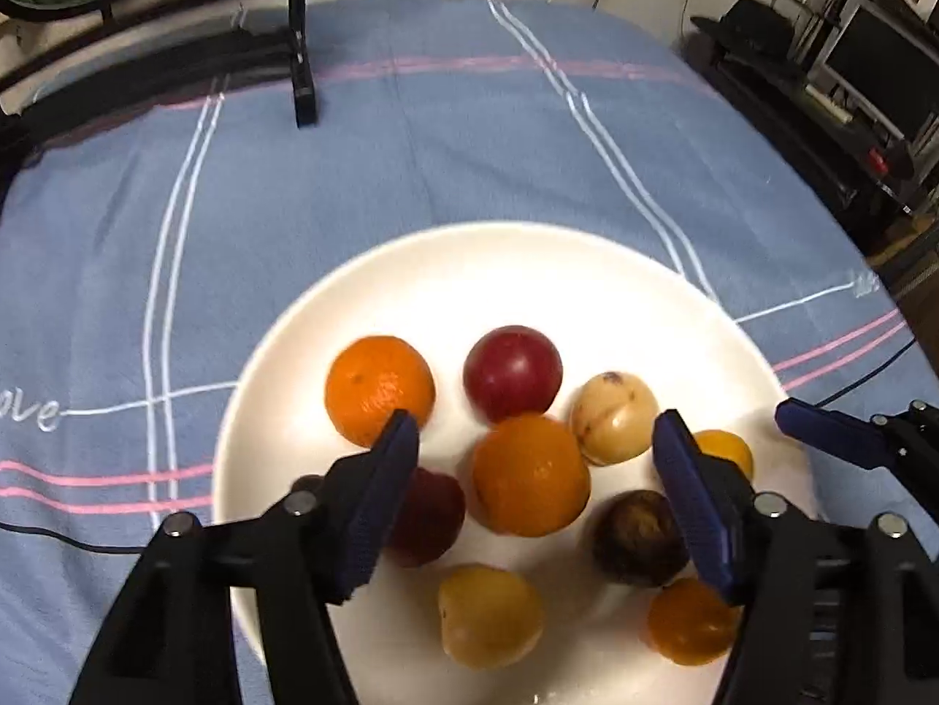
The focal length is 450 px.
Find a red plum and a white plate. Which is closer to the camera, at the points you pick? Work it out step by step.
Red plum: at (512, 373), depth ≈ 16.7 cm
White plate: at (717, 333), depth ≈ 21.9 cm
Comparison: 16.7 < 21.9
Closer: red plum
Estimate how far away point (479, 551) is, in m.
0.158
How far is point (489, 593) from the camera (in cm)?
12.1
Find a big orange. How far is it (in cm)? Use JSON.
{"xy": [531, 473], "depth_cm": 13.8}
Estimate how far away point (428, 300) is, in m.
0.207
